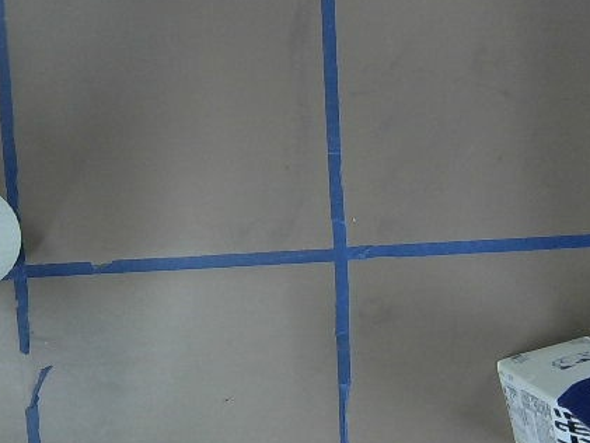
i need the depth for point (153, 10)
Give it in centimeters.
48.8 cm.
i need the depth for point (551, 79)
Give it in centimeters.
49.4 cm.
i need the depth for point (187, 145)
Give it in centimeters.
49.3 cm.
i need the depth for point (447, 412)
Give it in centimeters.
50.4 cm.
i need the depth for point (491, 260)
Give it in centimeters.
50.0 cm.
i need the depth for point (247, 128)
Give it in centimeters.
49.3 cm.
